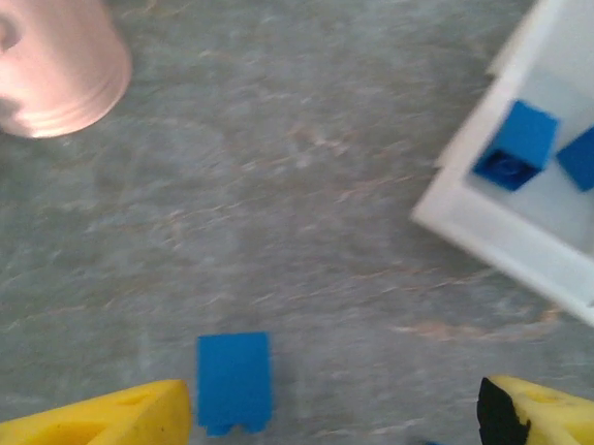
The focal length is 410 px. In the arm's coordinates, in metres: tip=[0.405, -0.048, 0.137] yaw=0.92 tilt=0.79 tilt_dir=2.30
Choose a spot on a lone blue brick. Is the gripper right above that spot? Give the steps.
Lone blue brick: pixel (235, 380)
Spot straight below the gripper: (288, 391)
Offset right in the image ≈ -0.026 m
Offset up in the image ≈ 0.006 m
Image right, in the arm's axes = (cos(yaw), sin(yaw)) = (cos(0.92), sin(0.92)) = (0.606, 0.796)
Image up, in the arm's axes = (-sin(yaw), cos(yaw)) = (-0.796, 0.606)
Move = offset right × image right + offset up × image up = -0.026 × (0.606, 0.796) + 0.006 × (-0.796, 0.606) = (-0.021, -0.017) m
Goal = tip + move = (0.405, -0.048) + (-0.021, -0.017) = (0.384, -0.065) m
Distance to move = √((-0.021)² + (-0.017)²) = 0.027 m
Lined up (within 0.02 m)? 0.027 ≥ 0.02, so no
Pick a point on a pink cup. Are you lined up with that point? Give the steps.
Pink cup: pixel (49, 64)
Spot straight below the gripper: (288, 391)
Offset right in the image ≈ -0.120 m
Offset up in the image ≈ 0.150 m
Image right, in the arm's axes = (cos(yaw), sin(yaw)) = (cos(0.92), sin(0.92)) = (0.606, 0.796)
Image up, in the arm's axes = (-sin(yaw), cos(yaw)) = (-0.796, 0.606)
Move = offset right × image right + offset up × image up = -0.120 × (0.606, 0.796) + 0.150 × (-0.796, 0.606) = (-0.192, -0.005) m
Goal = tip + move = (0.405, -0.048) + (-0.192, -0.005) = (0.213, -0.053) m
Distance to move = √((-0.192)² + (-0.005)²) = 0.192 m
Lined up (within 0.02 m)? 0.192 ≥ 0.02, so no
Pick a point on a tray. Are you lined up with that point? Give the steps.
Tray: pixel (536, 243)
Spot straight below the gripper: (288, 391)
Offset right in the image ≈ 0.122 m
Offset up in the image ≈ 0.070 m
Image right, in the arm's axes = (cos(yaw), sin(yaw)) = (cos(0.92), sin(0.92)) = (0.606, 0.796)
Image up, in the arm's axes = (-sin(yaw), cos(yaw)) = (-0.796, 0.606)
Move = offset right × image right + offset up × image up = 0.122 × (0.606, 0.796) + 0.070 × (-0.796, 0.606) = (0.018, 0.140) m
Goal = tip + move = (0.405, -0.048) + (0.018, 0.140) = (0.423, 0.092) m
Distance to move = √(0.018² + 0.140²) = 0.141 m
Lined up (within 0.02 m)? 0.141 ≥ 0.02, so no
